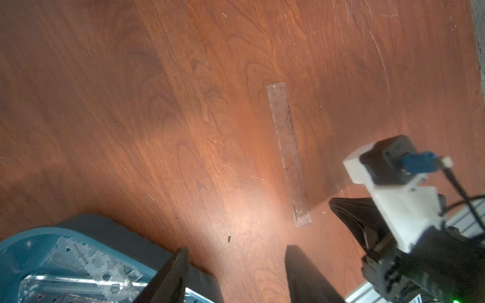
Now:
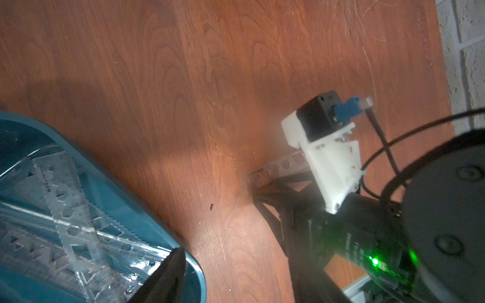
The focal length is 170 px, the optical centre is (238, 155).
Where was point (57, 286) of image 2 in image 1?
out of view
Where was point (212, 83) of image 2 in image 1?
[209, 121]
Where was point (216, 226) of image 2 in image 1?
[236, 255]
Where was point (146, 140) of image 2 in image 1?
[158, 193]
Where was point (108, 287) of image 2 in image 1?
out of view
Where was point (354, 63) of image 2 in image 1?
[361, 54]
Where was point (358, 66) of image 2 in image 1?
[365, 56]
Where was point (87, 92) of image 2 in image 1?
[95, 163]
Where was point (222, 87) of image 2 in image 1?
[220, 123]
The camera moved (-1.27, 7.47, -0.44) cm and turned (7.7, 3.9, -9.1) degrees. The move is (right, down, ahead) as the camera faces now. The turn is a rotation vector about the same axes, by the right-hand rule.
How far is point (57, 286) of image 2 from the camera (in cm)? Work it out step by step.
Same point in image 1: out of view, so can't triangulate
Estimated depth ≈ 17.9 cm
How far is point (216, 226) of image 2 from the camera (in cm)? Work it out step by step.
Same point in image 1: (236, 255)
Lens distortion: small, but non-square pixels can throw off triangulation
Estimated depth ≈ 23.4 cm
